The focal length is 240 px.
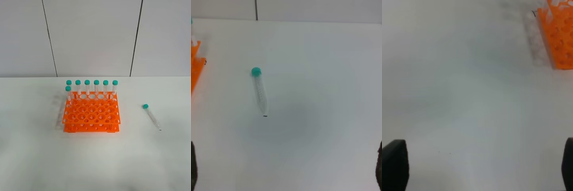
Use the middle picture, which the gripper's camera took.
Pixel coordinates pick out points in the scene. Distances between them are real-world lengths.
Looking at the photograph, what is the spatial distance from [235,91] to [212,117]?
0.248ft

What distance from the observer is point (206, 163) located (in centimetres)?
39.9

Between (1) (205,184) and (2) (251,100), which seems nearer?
(1) (205,184)

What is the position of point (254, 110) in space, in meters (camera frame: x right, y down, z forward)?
(-0.063, 0.030, 0.477)

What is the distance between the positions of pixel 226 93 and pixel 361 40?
0.384 m

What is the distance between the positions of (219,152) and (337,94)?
10.42 inches

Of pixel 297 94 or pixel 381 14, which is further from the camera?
pixel 381 14

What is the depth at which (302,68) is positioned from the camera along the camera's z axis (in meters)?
0.567

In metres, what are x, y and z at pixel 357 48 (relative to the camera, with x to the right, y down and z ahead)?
(0.181, -0.120, 0.628)

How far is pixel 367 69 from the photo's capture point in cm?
57.6

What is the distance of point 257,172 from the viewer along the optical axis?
1.296ft

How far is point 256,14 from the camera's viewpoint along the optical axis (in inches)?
26.84

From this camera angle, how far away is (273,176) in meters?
0.392

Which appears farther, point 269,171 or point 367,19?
point 367,19

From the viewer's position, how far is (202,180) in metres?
0.381

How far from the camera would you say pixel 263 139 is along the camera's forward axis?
43.5 centimetres

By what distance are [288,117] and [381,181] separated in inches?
14.16

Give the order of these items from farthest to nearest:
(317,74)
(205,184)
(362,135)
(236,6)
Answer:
(236,6)
(317,74)
(362,135)
(205,184)

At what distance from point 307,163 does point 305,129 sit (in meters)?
0.067

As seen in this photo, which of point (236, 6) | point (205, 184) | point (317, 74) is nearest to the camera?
point (205, 184)

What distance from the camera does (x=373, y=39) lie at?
65.9 centimetres

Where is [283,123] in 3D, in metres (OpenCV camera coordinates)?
(-0.006, 0.053, 0.461)

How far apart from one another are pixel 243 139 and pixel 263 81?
0.494 ft
